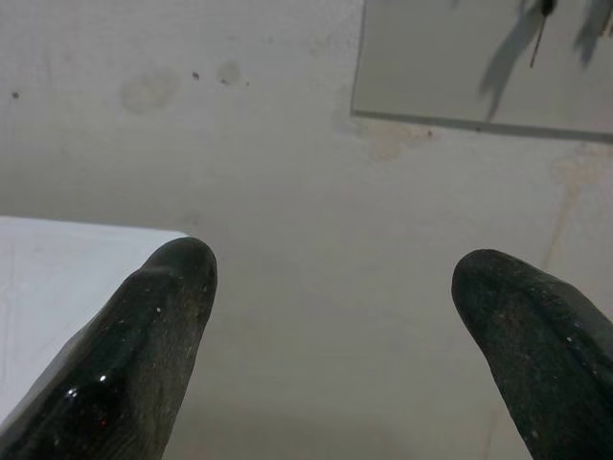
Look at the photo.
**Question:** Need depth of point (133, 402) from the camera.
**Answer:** It's roughly 0.060 m from the lens.

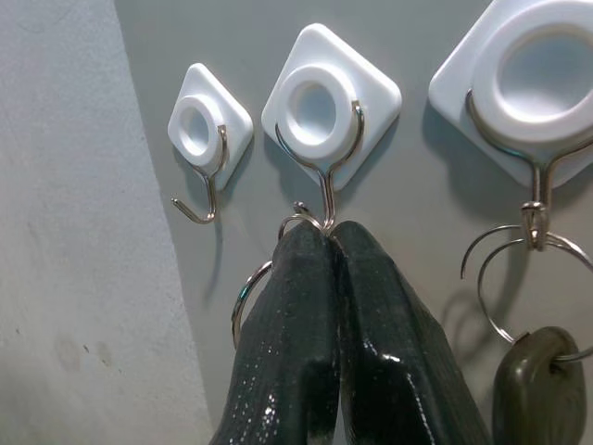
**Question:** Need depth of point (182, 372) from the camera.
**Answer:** It's roughly 0.229 m from the lens.

